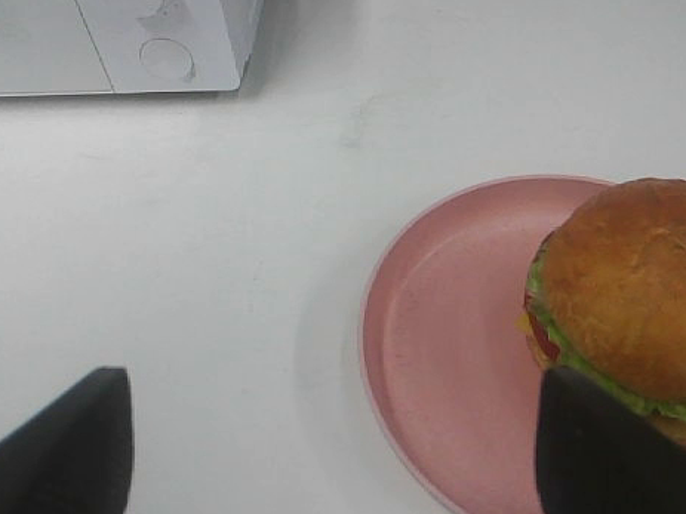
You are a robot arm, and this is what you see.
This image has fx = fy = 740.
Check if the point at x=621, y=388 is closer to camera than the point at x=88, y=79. yes
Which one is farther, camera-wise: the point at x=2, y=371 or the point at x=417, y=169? the point at x=417, y=169
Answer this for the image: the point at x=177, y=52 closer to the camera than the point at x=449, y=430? no
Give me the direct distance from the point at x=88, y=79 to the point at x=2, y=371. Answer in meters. 0.218 m
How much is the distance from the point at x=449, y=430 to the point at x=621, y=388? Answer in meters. 0.084 m
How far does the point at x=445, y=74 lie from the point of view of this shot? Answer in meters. 0.536 m
